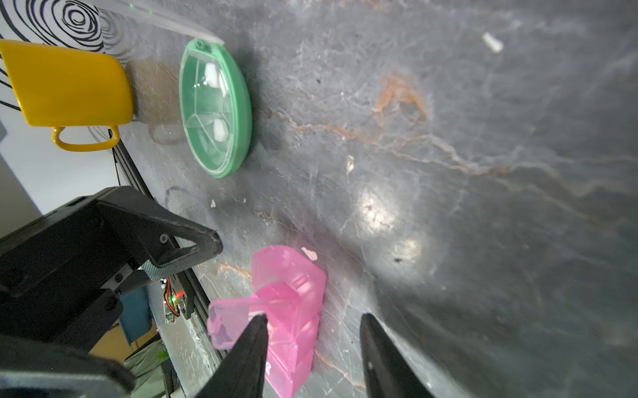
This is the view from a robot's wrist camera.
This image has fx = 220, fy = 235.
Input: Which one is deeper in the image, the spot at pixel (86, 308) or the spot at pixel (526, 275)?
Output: The farther one is the spot at pixel (86, 308).
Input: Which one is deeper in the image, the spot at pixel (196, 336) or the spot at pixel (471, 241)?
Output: The farther one is the spot at pixel (196, 336).
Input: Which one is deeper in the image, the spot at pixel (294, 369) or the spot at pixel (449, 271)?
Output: The farther one is the spot at pixel (294, 369).
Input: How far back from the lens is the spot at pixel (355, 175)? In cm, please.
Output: Roughly 9.2 centimeters from the viewpoint.
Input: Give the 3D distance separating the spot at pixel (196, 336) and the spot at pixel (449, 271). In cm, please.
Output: Looks like 38.4 centimeters.
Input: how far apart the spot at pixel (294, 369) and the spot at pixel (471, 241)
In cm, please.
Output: Around 10.7 centimeters.
